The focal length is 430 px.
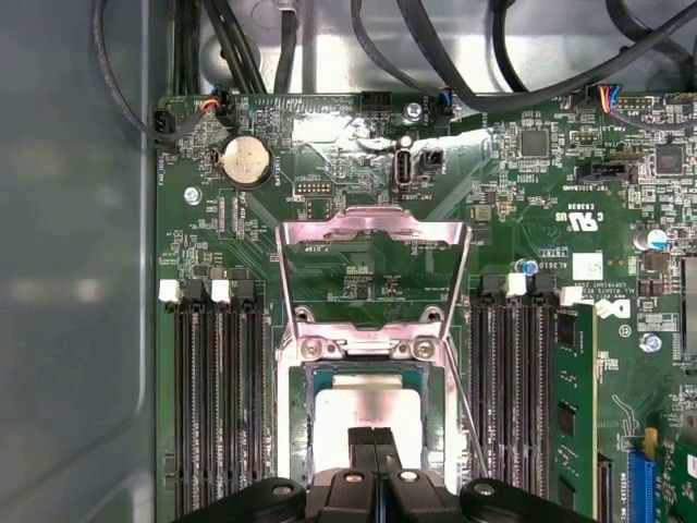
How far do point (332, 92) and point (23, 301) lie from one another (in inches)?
5.76

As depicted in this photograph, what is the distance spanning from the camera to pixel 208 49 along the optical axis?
0.20 meters

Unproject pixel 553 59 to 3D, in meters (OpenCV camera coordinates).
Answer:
(0.096, -0.095, 0.197)

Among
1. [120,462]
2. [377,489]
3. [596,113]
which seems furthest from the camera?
[596,113]

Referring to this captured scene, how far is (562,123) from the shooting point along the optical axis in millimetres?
184

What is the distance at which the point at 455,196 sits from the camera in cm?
18.4

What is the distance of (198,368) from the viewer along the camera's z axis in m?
0.18

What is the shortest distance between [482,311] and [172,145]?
0.15 metres

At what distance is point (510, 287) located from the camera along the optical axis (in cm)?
16.5

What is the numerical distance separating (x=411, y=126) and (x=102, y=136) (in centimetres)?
11.9

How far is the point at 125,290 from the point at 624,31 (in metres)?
0.23

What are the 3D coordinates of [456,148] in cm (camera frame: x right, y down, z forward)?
(4.7, -5.0, 18.4)

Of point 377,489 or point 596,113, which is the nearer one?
point 377,489

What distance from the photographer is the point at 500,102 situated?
0.17 m

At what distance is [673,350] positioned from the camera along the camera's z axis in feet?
0.60

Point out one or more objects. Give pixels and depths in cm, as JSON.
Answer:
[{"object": "cpu", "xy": [365, 397], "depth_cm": 17.5}]

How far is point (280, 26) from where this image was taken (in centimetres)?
20.3

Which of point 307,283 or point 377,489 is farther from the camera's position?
point 307,283
